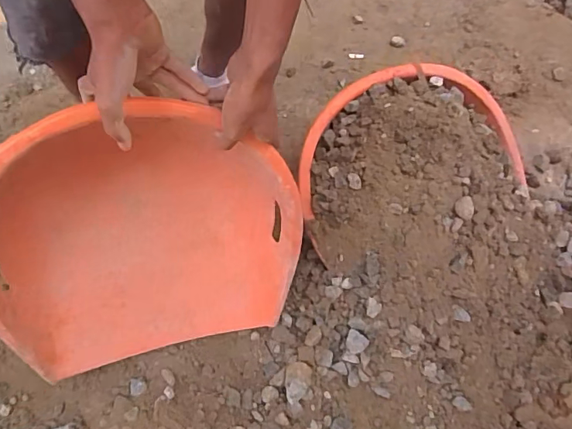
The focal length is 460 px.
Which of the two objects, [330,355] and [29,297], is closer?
[29,297]

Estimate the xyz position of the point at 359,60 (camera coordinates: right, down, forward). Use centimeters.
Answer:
(17.6, -37.0, 111.9)

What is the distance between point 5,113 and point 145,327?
596mm

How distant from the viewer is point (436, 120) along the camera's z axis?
791 millimetres

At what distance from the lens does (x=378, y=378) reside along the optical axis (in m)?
0.775

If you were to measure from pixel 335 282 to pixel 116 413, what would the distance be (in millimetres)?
421

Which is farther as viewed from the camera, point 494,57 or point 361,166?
point 494,57

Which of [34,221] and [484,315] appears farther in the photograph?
[484,315]

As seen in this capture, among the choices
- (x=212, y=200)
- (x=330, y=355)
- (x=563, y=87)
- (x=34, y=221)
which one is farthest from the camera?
(x=563, y=87)

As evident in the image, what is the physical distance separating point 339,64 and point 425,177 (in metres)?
0.455

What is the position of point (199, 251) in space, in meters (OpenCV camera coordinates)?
(-0.140, 0.059, 0.734)

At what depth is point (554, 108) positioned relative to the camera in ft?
3.636

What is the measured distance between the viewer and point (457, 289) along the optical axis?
31.87 inches

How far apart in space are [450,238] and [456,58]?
55.7cm

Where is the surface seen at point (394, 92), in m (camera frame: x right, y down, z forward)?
(0.192, -0.217, 0.830)

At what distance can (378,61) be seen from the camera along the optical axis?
112.6cm

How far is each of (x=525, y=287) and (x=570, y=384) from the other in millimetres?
182

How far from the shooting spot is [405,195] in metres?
0.775

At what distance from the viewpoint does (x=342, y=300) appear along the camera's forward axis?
2.635 ft

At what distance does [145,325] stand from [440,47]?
95.1 centimetres

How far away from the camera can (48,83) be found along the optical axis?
3.236ft

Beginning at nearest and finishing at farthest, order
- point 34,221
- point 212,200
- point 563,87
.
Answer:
point 34,221
point 212,200
point 563,87

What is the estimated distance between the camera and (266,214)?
69.4cm
